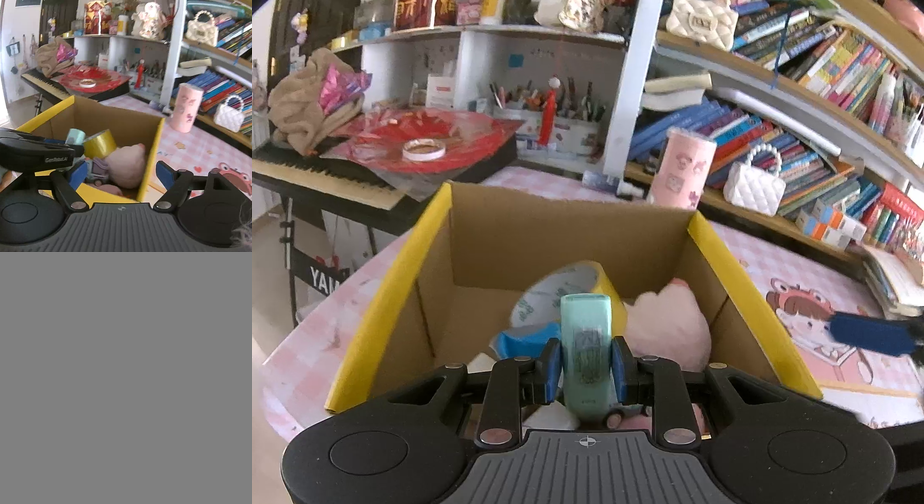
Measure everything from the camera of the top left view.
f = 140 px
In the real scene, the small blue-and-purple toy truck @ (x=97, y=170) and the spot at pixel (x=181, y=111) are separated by 35.9 centimetres, point to point.
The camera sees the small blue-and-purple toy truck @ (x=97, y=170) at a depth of 23.9 centimetres.
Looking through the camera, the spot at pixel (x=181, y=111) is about 47.1 centimetres away.
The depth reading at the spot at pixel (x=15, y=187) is 5.9 centimetres.
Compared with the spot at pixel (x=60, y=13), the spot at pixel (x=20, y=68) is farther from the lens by 51.8 centimetres.
